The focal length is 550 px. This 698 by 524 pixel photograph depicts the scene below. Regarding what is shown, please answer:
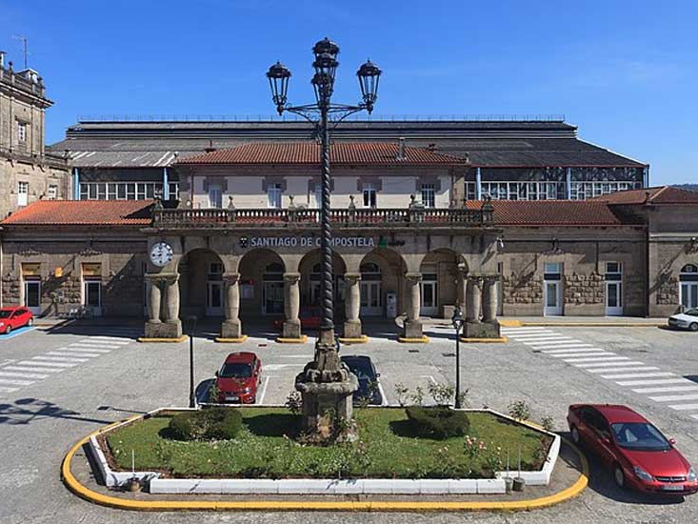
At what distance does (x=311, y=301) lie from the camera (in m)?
36.3

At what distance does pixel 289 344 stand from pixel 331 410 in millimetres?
15310

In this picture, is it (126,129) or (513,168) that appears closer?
(513,168)

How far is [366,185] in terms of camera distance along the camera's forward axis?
1403 inches

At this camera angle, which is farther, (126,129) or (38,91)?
(126,129)

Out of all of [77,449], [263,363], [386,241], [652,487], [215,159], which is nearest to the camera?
[652,487]

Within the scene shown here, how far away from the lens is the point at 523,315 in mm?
36611

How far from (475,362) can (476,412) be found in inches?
319

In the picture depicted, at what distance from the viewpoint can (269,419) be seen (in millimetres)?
15160

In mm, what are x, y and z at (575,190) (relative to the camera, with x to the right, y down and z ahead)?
(20877, -6626, 50069)

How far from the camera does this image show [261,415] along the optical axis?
613 inches

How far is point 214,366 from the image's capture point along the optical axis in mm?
23432

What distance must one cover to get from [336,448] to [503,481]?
385 cm

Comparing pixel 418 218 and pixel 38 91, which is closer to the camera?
pixel 418 218

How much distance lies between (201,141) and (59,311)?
26.5 metres

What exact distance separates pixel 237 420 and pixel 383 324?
68.4ft

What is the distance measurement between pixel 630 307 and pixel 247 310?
25.9 m

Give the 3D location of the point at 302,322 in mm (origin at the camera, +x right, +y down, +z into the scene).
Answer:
(-2712, 3518, 31888)

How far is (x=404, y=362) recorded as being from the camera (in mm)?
24232

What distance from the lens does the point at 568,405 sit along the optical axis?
704 inches

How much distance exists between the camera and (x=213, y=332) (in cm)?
3160

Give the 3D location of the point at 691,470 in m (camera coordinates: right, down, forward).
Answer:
(7.30, 4.43, 11.54)

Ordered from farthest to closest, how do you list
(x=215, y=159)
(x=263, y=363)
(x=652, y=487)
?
(x=215, y=159), (x=263, y=363), (x=652, y=487)
